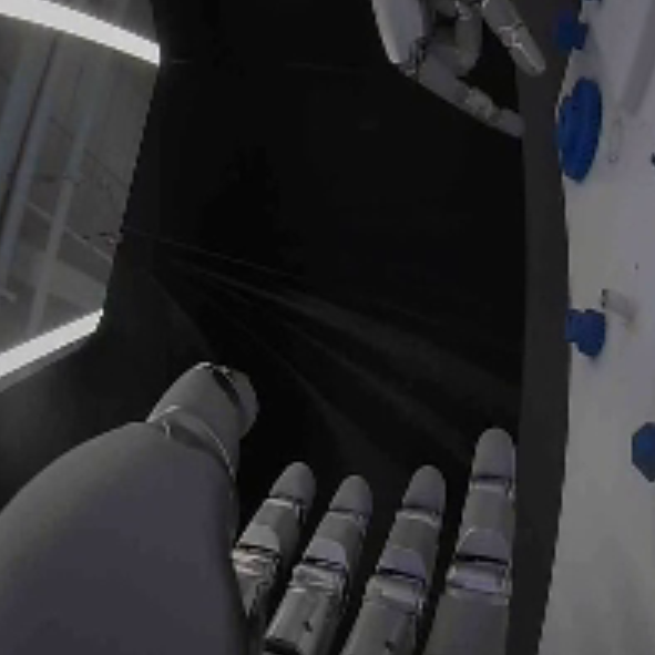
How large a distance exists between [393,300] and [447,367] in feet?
0.67

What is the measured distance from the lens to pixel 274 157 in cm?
140.2

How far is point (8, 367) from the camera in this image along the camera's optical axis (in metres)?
1.55

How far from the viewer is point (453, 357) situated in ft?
3.94

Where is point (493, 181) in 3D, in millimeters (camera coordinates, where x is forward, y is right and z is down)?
(1274, 475, -322)

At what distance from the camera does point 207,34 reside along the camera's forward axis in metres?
1.45

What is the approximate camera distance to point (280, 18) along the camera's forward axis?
53.85 inches

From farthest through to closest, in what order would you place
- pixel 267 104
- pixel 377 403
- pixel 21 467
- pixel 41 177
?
pixel 41 177
pixel 267 104
pixel 377 403
pixel 21 467

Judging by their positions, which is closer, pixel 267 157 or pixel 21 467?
pixel 21 467

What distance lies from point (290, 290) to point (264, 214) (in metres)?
0.22

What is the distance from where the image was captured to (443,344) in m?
1.21

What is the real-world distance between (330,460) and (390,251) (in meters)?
0.53

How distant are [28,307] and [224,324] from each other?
1854 millimetres

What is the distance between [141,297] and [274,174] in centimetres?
50.8

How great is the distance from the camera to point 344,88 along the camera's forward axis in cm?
140.8

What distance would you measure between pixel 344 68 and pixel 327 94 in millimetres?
95

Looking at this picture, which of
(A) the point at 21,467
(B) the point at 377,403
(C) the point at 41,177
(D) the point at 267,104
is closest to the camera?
(A) the point at 21,467

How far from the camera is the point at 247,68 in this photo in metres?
1.50

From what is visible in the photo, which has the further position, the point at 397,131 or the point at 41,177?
the point at 41,177

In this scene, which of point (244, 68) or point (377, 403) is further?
point (244, 68)

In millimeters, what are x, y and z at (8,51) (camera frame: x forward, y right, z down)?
(2095, -1745, -1413)

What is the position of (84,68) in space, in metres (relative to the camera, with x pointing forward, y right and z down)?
(2.519, -1.446, -1.409)

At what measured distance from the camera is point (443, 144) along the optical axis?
1.32 metres
